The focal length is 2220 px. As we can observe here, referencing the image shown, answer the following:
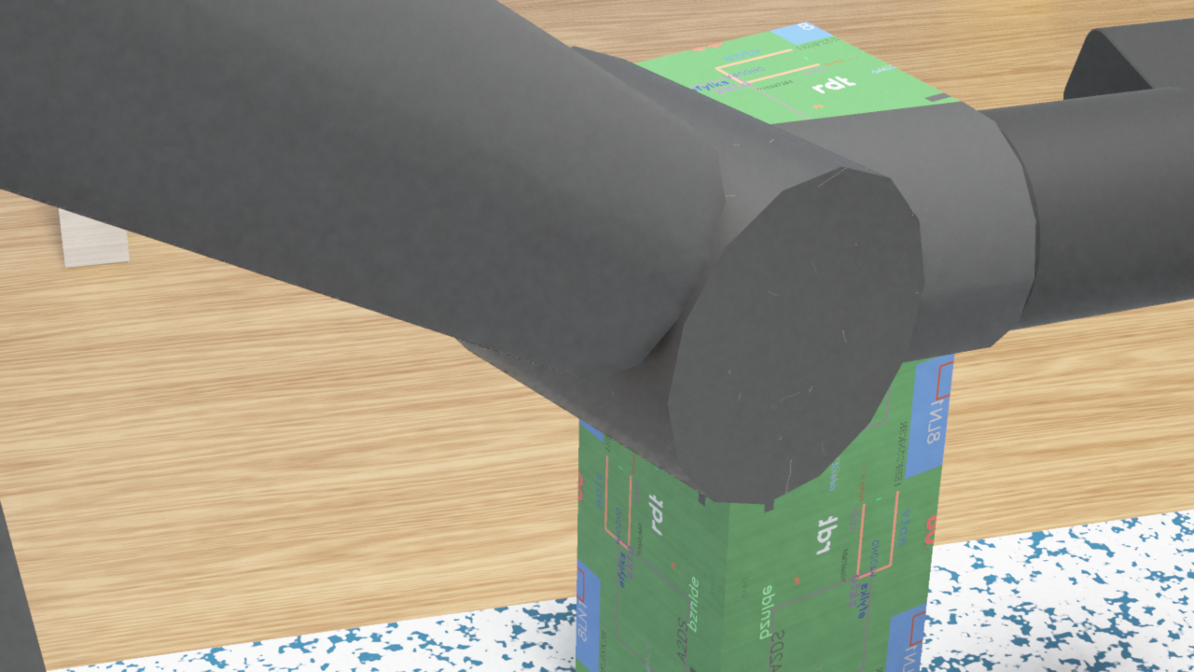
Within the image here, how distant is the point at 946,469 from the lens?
7.838ft

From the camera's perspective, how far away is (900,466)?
57.6cm

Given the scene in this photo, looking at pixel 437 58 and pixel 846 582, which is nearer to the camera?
pixel 437 58

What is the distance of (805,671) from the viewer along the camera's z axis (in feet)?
1.936

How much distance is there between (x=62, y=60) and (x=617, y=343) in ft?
0.538

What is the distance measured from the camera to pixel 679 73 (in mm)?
552

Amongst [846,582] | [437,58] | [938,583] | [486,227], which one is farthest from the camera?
[938,583]

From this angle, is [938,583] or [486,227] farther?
[938,583]

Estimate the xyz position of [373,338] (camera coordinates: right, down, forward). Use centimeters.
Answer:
(-26.3, 0.3, 261.5)

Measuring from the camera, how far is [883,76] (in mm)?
552

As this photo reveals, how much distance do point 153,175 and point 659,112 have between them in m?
0.141

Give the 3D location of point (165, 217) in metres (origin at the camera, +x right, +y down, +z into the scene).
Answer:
(-0.054, -0.015, 0.280)

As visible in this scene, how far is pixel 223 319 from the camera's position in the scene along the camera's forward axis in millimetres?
2648

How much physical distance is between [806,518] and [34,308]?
7.300 ft

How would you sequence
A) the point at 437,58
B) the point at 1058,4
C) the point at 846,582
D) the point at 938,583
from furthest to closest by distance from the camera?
1. the point at 1058,4
2. the point at 938,583
3. the point at 846,582
4. the point at 437,58

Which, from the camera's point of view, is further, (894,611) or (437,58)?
(894,611)

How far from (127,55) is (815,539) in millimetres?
352

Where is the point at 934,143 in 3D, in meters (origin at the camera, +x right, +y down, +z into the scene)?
(0.067, -0.039, 0.444)

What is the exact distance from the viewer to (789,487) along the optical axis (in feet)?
1.418

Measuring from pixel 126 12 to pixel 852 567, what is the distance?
0.373 metres

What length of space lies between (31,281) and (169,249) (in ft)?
0.584

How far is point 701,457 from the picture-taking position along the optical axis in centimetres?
40.9

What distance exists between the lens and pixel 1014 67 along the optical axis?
3.364 meters
